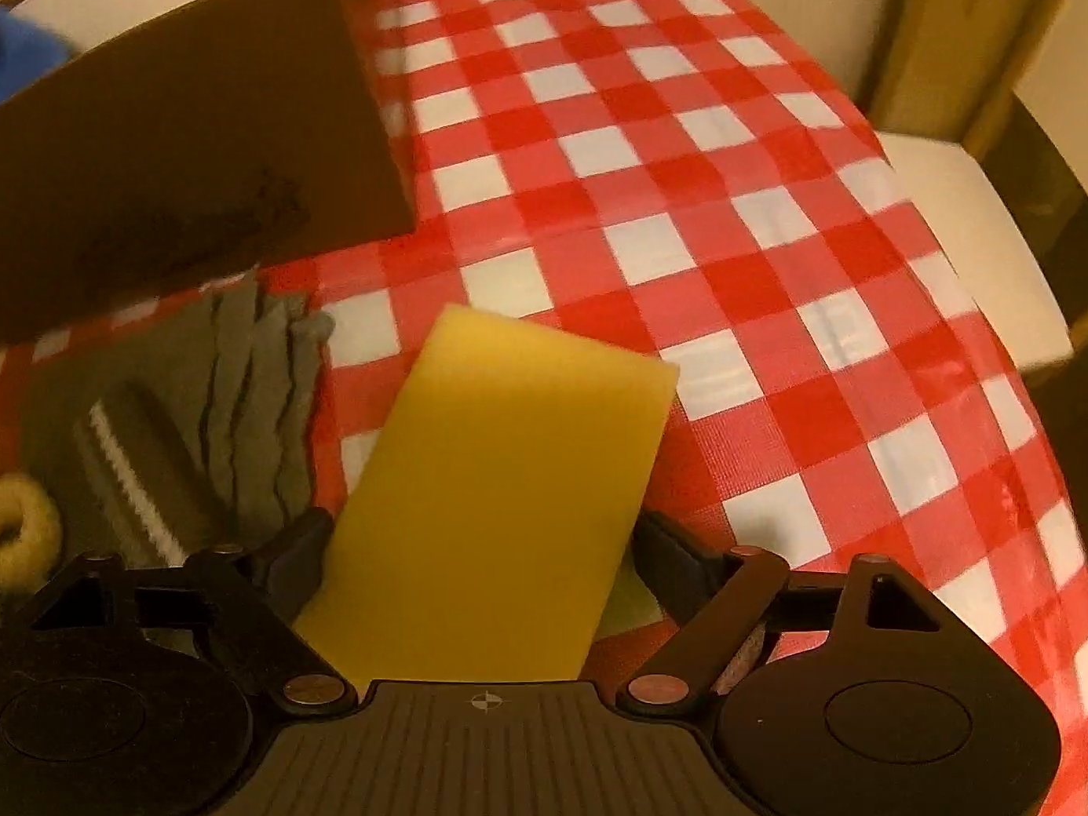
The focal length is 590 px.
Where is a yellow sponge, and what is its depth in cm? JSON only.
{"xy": [488, 518], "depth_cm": 12.5}
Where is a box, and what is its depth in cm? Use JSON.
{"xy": [227, 125], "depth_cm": 16.0}
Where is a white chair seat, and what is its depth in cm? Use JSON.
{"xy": [964, 210], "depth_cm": 57.4}
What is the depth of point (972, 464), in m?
0.147
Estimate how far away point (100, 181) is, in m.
0.165
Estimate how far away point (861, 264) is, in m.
0.189
